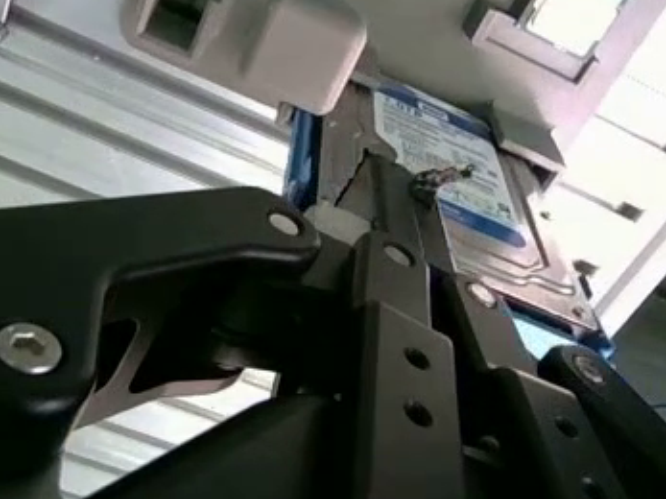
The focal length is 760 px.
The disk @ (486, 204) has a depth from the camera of twenty-eight centimetres.
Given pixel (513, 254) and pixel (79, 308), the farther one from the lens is pixel (513, 254).
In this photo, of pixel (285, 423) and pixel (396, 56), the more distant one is pixel (396, 56).
